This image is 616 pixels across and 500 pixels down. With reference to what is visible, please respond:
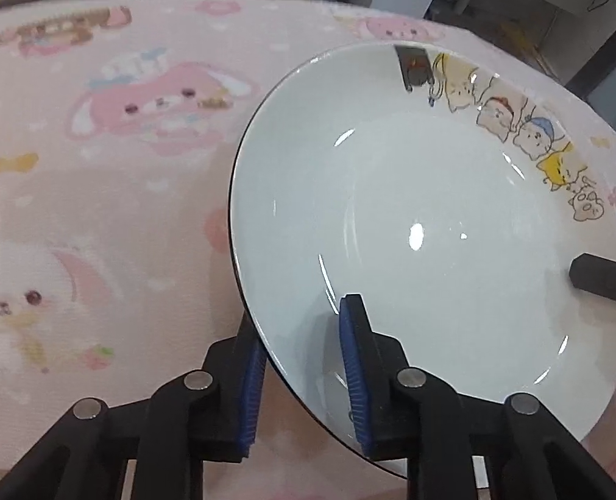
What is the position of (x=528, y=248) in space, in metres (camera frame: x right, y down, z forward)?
(0.116, 0.002, 0.173)

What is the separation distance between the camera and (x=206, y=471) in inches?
4.51

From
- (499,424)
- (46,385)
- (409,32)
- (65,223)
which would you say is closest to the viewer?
(499,424)

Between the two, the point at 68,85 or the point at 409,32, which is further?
the point at 409,32

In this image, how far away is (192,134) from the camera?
159mm

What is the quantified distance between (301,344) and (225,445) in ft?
0.170

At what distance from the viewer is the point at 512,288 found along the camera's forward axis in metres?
0.163

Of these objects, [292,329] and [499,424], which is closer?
[499,424]

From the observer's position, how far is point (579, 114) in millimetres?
242

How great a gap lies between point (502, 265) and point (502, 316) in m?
0.025

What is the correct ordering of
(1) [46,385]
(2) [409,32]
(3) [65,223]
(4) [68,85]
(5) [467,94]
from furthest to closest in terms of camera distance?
(2) [409,32] > (5) [467,94] > (4) [68,85] > (3) [65,223] > (1) [46,385]

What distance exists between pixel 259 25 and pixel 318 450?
22.1cm

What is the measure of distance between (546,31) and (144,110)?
225.7cm

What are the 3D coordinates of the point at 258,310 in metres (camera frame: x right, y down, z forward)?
(-0.014, 0.018, 0.108)

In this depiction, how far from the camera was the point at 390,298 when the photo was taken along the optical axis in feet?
0.489

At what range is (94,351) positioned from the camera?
12.0 centimetres

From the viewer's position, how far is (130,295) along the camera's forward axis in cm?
13.0

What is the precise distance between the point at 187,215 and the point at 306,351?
0.238 feet

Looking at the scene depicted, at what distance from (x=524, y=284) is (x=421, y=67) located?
0.124m

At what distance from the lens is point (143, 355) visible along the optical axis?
0.124 meters

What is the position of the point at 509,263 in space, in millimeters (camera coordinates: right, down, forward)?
(99, 9, 167)

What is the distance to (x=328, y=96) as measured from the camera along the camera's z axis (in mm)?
155

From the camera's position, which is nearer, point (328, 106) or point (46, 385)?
point (46, 385)
